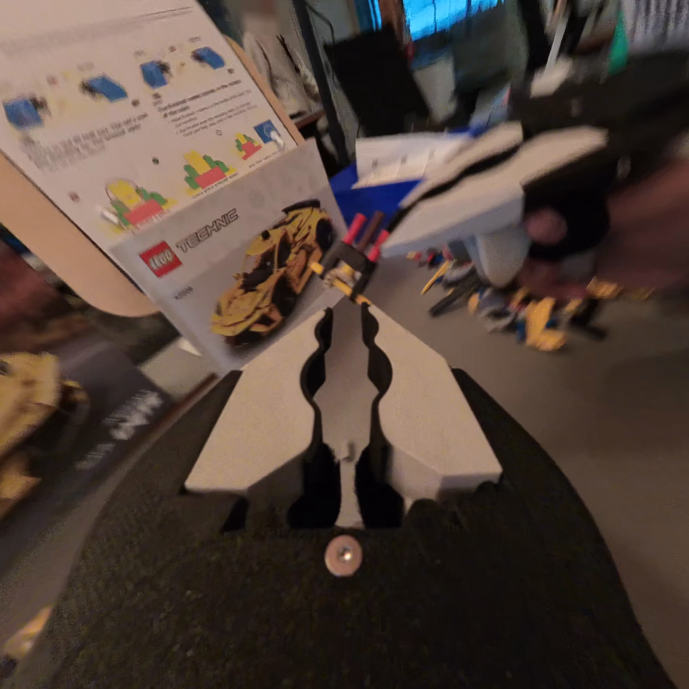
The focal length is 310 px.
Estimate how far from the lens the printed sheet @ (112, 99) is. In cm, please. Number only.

31.8

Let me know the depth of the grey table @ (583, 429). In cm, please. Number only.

21.7

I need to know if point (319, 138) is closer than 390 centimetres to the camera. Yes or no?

yes

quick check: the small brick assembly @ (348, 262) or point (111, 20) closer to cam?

small brick assembly @ (348, 262)

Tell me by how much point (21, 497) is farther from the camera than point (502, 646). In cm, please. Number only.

24.9

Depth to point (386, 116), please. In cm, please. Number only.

123.3

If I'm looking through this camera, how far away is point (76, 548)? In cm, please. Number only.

28.1

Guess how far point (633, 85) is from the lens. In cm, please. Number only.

13.6

